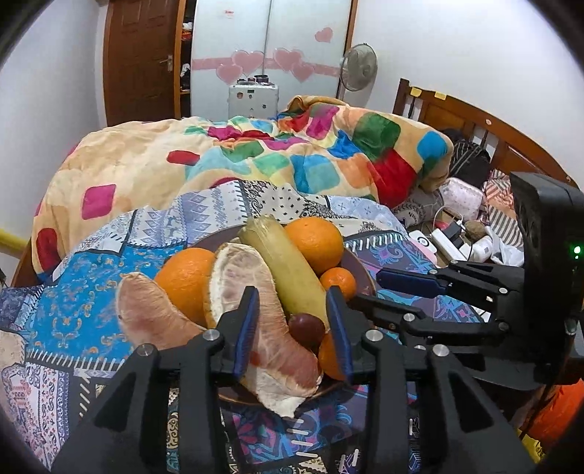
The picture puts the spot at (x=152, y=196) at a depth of 37.8 cm.
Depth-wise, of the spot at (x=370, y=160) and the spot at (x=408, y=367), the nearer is the spot at (x=408, y=367).
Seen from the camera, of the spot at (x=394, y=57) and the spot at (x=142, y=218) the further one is the spot at (x=394, y=57).
